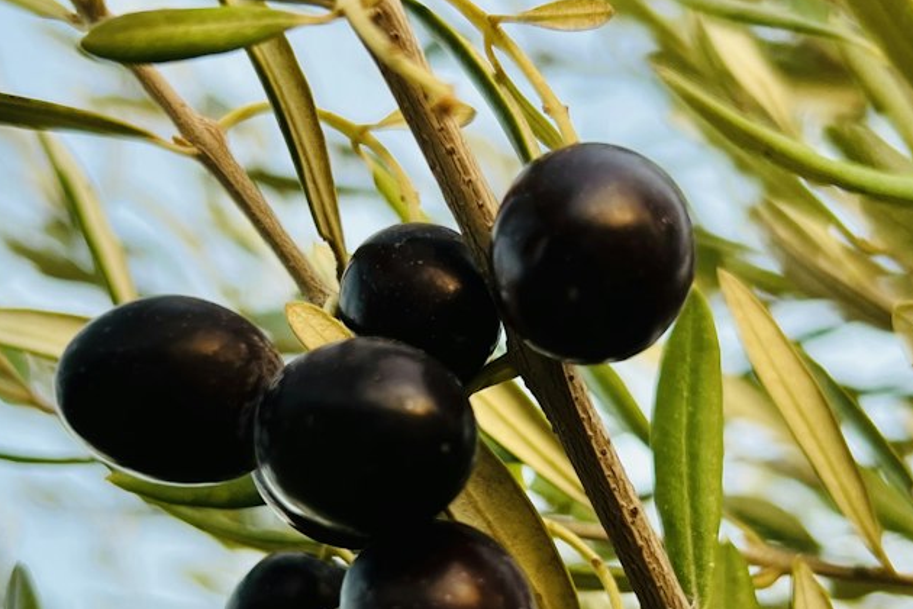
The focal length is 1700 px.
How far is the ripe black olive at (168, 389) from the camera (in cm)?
15.8
